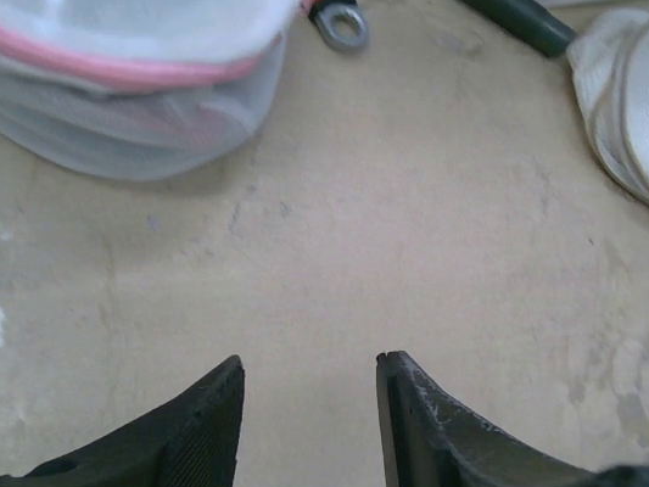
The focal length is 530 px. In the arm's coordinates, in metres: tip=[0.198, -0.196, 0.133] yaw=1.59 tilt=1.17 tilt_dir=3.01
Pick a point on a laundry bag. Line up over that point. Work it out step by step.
Laundry bag: pixel (117, 72)
Where the gripper would land: (244, 398)
Offset right in the image ≈ -0.065 m
Offset up in the image ≈ 0.091 m
Image right, in the arm's axes = (cos(yaw), sin(yaw)) = (cos(1.59), sin(1.59)) = (-0.019, 1.000)
Image up, in the arm's axes = (-sin(yaw), cos(yaw)) = (-1.000, -0.019)
Move = offset right · image right + offset up · image up = -0.065 · (-0.019, 1.000) + 0.091 · (-1.000, -0.019) = (-0.090, -0.067) m
Goal = tip + move = (0.198, -0.196) + (-0.090, -0.067) = (0.108, -0.263) m
Length of the move = √((-0.090)² + (-0.067)²) = 0.112 m
Lined up already (within 0.02 m)? 0.112 ≥ 0.02, so no
